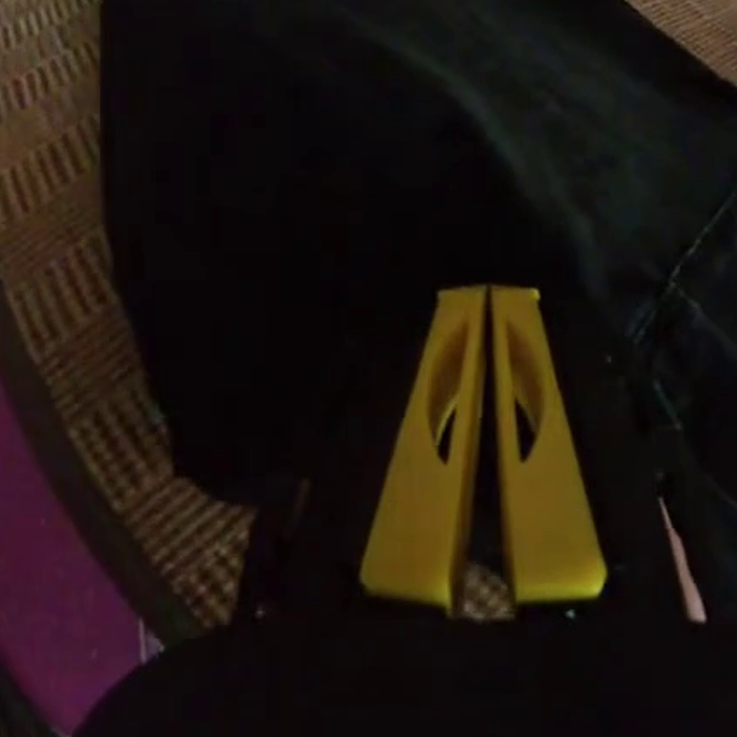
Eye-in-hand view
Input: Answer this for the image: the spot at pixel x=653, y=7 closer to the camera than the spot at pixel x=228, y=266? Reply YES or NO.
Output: NO
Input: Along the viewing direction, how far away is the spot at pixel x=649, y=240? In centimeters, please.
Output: 19 centimetres
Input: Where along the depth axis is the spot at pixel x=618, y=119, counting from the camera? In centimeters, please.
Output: 21 centimetres
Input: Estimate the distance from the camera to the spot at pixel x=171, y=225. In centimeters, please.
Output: 20 centimetres
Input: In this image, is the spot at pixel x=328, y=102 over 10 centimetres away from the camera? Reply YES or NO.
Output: YES
